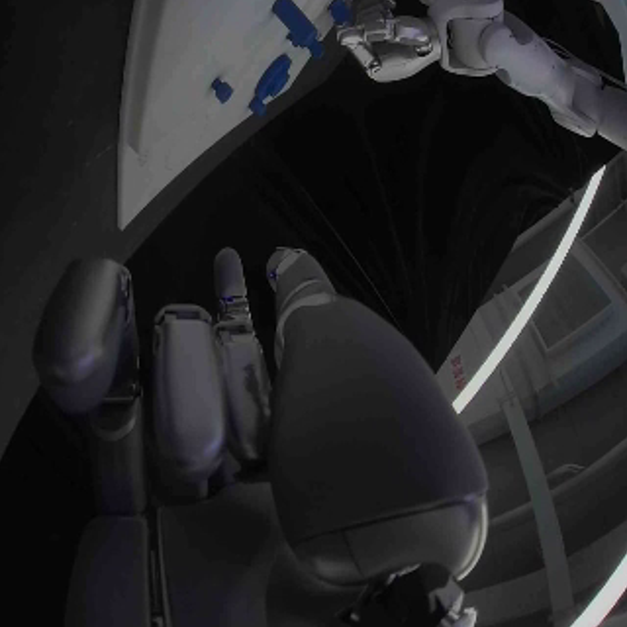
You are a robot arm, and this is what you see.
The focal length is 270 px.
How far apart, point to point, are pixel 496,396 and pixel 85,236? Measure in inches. 93.8 in
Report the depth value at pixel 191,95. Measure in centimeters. 15.1 cm
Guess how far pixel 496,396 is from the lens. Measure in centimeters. 178.8 cm
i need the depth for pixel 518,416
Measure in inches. 64.6 in
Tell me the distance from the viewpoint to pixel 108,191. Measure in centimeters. 16.5 cm
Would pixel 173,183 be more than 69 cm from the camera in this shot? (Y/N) N
